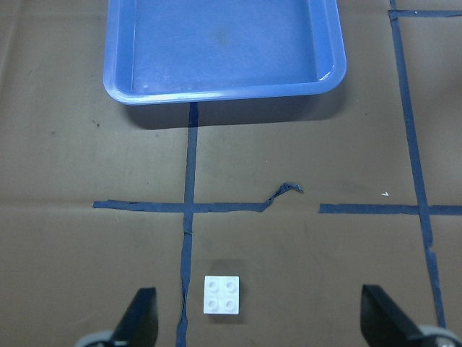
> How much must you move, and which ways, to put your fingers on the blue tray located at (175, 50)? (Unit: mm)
Head 82 millimetres to the left, 179 millimetres up and 258 millimetres forward.
